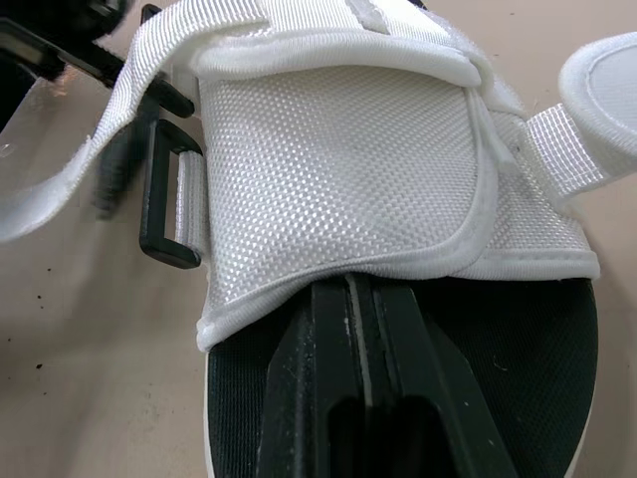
Prompt: From the camera's point of view, how much farther is pixel x=100, y=365 than pixel x=387, y=92?
Response: Approximately 0.8 inches.

Prompt: Checking: how far is pixel x=80, y=289 from my camera right now?
Response: Looks like 5.4 inches.

Prompt: What depth does the camera see pixel x=303, y=137 at?
Response: 3.5 inches, roughly.

